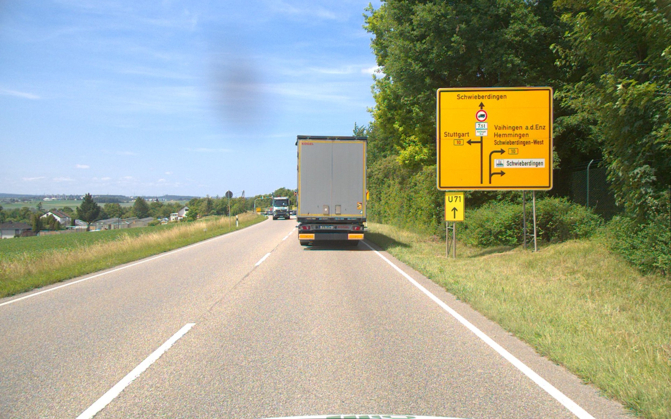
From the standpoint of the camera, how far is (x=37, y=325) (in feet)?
25.4

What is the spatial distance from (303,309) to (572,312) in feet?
12.9

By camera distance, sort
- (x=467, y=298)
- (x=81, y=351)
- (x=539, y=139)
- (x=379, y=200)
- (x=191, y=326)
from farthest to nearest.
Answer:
1. (x=379, y=200)
2. (x=539, y=139)
3. (x=467, y=298)
4. (x=191, y=326)
5. (x=81, y=351)

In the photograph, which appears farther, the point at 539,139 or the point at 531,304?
the point at 539,139

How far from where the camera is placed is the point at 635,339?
6.37 metres

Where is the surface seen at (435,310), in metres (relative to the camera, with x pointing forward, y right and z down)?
(8.57, 1.44, 1.52)

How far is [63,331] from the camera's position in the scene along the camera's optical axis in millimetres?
7236

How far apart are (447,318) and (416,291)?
105 inches

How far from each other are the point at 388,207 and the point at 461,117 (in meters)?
25.8

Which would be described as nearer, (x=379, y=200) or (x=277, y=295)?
(x=277, y=295)

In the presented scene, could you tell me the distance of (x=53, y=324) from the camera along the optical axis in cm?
785

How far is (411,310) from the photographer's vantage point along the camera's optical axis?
28.5 feet

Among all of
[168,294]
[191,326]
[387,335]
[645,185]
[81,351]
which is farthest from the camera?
[645,185]

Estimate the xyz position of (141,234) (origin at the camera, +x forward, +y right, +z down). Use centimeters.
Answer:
(2870, -1013, 137)

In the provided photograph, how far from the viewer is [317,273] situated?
13453mm

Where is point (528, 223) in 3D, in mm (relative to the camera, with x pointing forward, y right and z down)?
(19282, 6422, 568)

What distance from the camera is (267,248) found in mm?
21718

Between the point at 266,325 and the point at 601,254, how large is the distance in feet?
34.8

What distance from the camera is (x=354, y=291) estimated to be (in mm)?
10529

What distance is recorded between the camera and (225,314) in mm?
8137

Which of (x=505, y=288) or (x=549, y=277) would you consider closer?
(x=505, y=288)

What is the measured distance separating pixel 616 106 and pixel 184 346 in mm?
8823

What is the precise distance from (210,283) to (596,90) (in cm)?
940
